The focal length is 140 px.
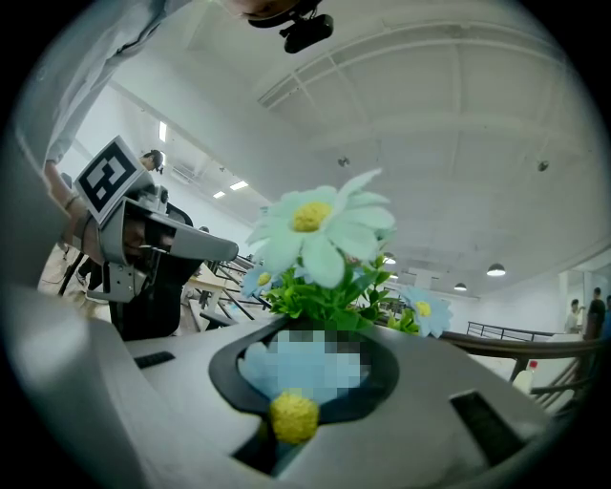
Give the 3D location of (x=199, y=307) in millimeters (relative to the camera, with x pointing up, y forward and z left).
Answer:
(-941, 1703, 1563)

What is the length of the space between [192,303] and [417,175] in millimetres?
4610

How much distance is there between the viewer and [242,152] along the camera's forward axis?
6.387ft

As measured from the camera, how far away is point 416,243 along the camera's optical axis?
4548 millimetres

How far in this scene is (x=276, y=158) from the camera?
2380mm

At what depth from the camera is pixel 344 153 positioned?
264.5cm

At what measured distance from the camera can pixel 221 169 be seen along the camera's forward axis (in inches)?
132.34

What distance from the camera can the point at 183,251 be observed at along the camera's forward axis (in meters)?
0.120

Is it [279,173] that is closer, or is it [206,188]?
[279,173]

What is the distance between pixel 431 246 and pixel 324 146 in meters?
4.986

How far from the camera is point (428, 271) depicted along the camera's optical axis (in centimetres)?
487.5

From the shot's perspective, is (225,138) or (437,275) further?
(437,275)

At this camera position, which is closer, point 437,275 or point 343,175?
point 343,175

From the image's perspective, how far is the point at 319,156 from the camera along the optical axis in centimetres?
291.5

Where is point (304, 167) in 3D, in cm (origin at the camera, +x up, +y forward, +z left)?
(156.3, 283.2, 6.3)

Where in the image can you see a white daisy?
(320, 224)

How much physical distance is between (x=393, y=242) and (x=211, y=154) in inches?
234.63

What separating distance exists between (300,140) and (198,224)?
593.9 cm
